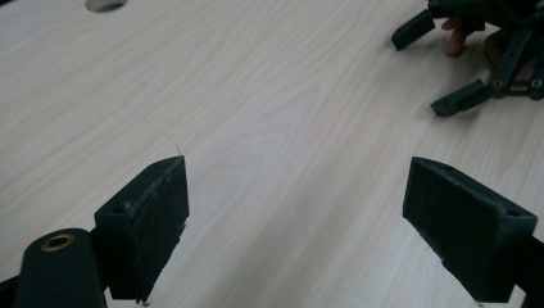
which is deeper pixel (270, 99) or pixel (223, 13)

pixel (223, 13)

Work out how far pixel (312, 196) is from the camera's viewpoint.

approx. 21.1 centimeters

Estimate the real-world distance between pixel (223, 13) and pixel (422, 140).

approx. 25.8 centimeters

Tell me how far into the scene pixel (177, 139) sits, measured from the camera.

approx. 23.5 centimeters

